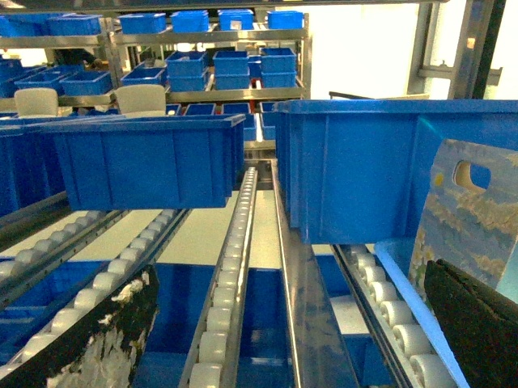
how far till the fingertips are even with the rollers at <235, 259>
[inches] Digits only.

10.2

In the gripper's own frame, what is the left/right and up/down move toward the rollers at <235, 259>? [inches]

left by 1.9 / down by 8.6

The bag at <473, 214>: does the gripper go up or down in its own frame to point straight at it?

down

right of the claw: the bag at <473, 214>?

yes

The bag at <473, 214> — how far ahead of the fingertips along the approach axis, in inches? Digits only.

4.7

